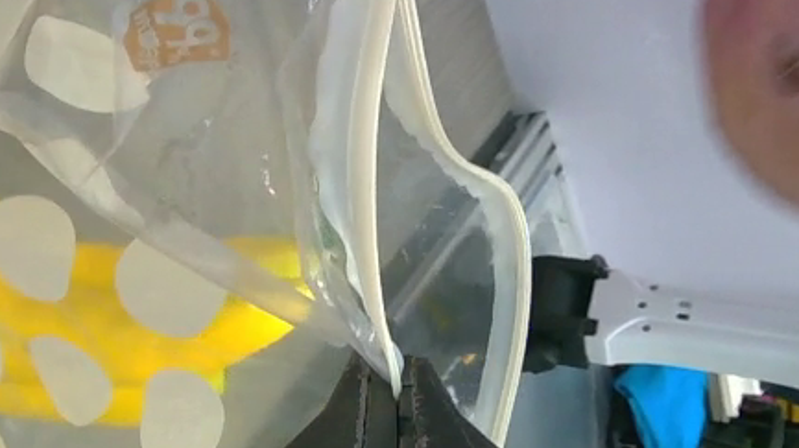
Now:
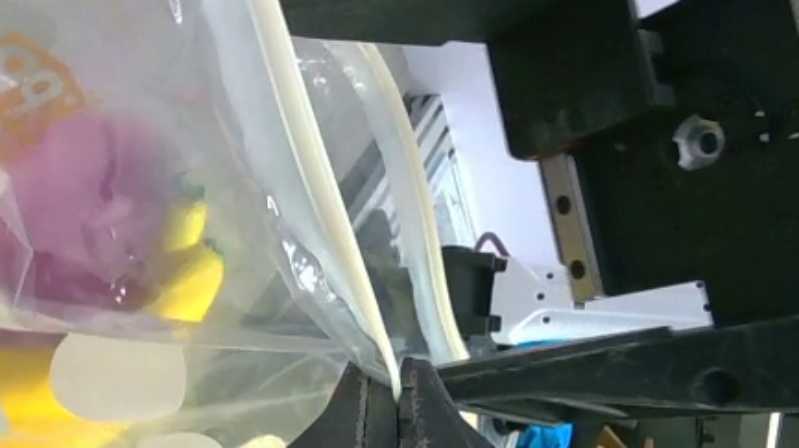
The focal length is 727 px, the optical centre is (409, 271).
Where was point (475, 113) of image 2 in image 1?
[581, 130]
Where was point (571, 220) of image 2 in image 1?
moved
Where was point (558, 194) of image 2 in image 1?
moved
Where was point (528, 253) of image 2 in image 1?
[641, 273]
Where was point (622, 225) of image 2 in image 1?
moved
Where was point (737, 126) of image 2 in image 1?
moved
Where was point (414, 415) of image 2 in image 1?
on the gripper
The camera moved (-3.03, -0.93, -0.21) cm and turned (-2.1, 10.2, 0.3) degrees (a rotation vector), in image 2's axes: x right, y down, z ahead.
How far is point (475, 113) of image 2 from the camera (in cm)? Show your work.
Same point in image 1: (581, 130)
Lens distortion: small
Corrected for the turn = (581, 130) rotated by (2.1, -10.2, -0.3) degrees = (449, 105)
Disparity in x = 449 - 475 = -26 px
Pixels from centre = 449 - 409 = 40 px
Depth = (focal length * move right - pixels from centre * move ahead) / disparity = (727 * (-3.03) - 40 * (-0.21)) / (-26) = (-2202.81 - (-8.4)) / (-26) = -2194.41 / (-26) = 84.4 cm
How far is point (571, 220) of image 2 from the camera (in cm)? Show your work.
Same point in image 1: it moved, so can't triangulate
Estimated depth ≈ 21.5 cm
